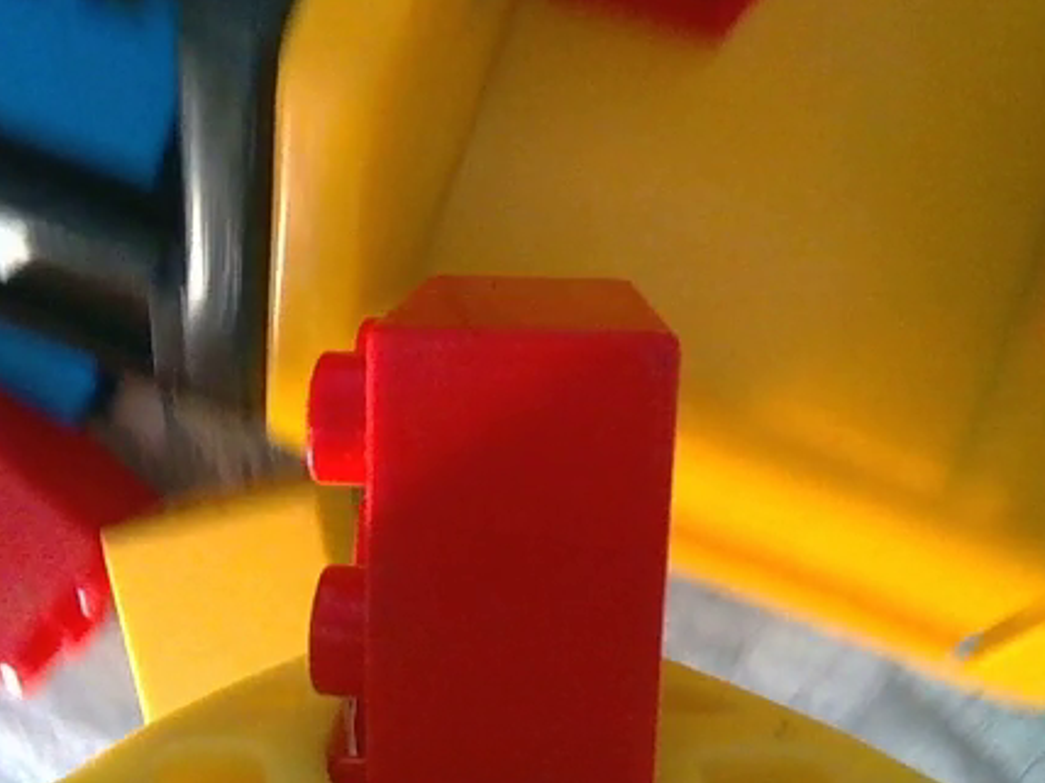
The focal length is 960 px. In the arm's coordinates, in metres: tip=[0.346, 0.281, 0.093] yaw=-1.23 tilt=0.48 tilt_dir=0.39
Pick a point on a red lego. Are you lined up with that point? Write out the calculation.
Red lego: pixel (501, 520)
Spot straight below the gripper: (490, 710)
Error right in the picture: about 0.002 m
Error up in the picture: about 0.024 m
Picture right, in the arm's axes = (cos(yaw), sin(yaw)) = (cos(-1.23), sin(-1.23)) = (0.334, -0.942)
Picture up, in the arm's axes = (-sin(yaw), cos(yaw)) = (0.942, 0.334)
Move = error right * picture right + error up * picture up = 0.002 * (0.334, -0.942) + 0.024 * (0.942, 0.334) = (0.023, 0.006) m
Goal = tip + move = (0.346, 0.281) + (0.023, 0.006) = (0.369, 0.287) m
Length of the move = sqrt(0.023^2 + 0.006^2) = 0.024 m
Lined up (within 0.02 m)? 0.024 >= 0.02, so no
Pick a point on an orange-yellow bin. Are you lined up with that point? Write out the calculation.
Orange-yellow bin: pixel (794, 252)
Spot straight below the gripper: (490, 710)
Error right in the picture: about 0.052 m
Error up in the picture: about 0.054 m
Picture right, in the arm's axes = (cos(yaw), sin(yaw)) = (cos(-1.23), sin(-1.23)) = (0.334, -0.942)
Picture up, in the arm's axes = (-sin(yaw), cos(yaw)) = (0.942, 0.334)
Move = error right * picture right + error up * picture up = 0.052 * (0.334, -0.942) + 0.054 * (0.942, 0.334) = (0.068, -0.031) m
Goal = tip + move = (0.346, 0.281) + (0.068, -0.031) = (0.414, 0.250) m
Length of the move = sqrt(0.068^2 + (-0.031)^2) = 0.075 m
Lined up (within 0.02 m)? 0.075 >= 0.02, so no
